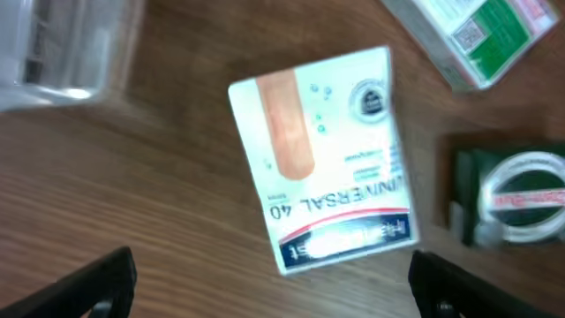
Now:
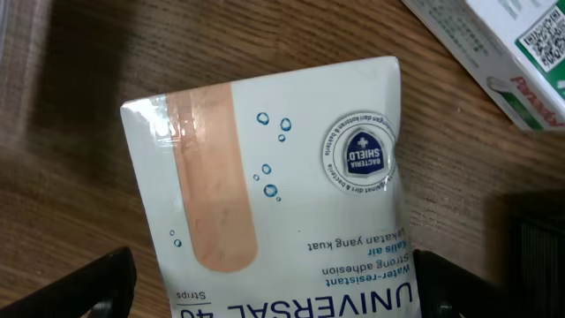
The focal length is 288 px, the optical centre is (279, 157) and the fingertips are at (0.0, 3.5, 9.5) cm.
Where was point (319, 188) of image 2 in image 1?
[348, 124]
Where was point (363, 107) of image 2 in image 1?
[370, 77]
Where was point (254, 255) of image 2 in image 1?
[313, 167]
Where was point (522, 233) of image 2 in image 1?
[458, 159]
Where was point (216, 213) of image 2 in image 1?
[291, 145]
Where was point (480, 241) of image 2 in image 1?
[432, 164]
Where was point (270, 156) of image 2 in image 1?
[320, 109]
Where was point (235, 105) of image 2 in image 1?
[297, 81]
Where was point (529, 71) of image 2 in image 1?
[455, 55]
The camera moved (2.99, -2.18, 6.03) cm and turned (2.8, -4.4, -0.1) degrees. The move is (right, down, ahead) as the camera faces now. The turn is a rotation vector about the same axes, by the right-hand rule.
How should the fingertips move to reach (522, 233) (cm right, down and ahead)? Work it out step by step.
In image 1: (458, 159)
Lens distortion: small
With the camera's turn undone = (458, 159) rotated by (-2.8, 4.4, 0.1) degrees = (491, 174)
Parallax in y = 174 - 233 = -59 px
Pixels from centre = 174 - 157 = 17 px
Depth = (focal length × move down - pixels from centre × move ahead) / parallax = (288 × (-2.18) - 17 × 6.03) / (-59) = (-627.84 - 102.51) / (-59) = -730.35 / (-59) = 12.4 cm
Right of the camera = (x - centre x) × depth / focal length = (522 - 279) × 12.4 / 288 = 10.5 cm
Down from the camera = (y - centre y) × depth / focal length = (233 - 157) × 12.4 / 288 = 3.3 cm
Offset = (right, down, depth) - fingertips = (10.5, 3.3, 12.4) - (0.0, 3.5, 9.5) = (10.5, -0.2, 2.9) cm
Is that point where the fingertips would close? no
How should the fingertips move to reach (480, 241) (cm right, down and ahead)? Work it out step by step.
In image 1: (432, 164)
Lens distortion: small
With the camera's turn undone = (432, 164) rotated by (-2.8, 4.4, 0.1) degrees = (462, 179)
Parallax in y = 179 - 241 = -62 px
Pixels from centre = 179 - 157 = 22 px
Depth = (focal length × move down - pixels from centre × move ahead) / parallax = (288 × (-2.18) - 22 × 6.03) / (-62) = (-627.84 - 132.66) / (-62) = -760.5 / (-62) = 12.3 cm
Right of the camera = (x - centre x) × depth / focal length = (480 - 279) × 12.3 / 288 = 8.6 cm
Down from the camera = (y - centre y) × depth / focal length = (241 - 157) × 12.3 / 288 = 3.6 cm
Offset = (right, down, depth) - fingertips = (8.6, 3.6, 12.3) - (0.0, 3.5, 9.5) = (8.6, 0.1, 2.8) cm
Is that point where the fingertips would close? no
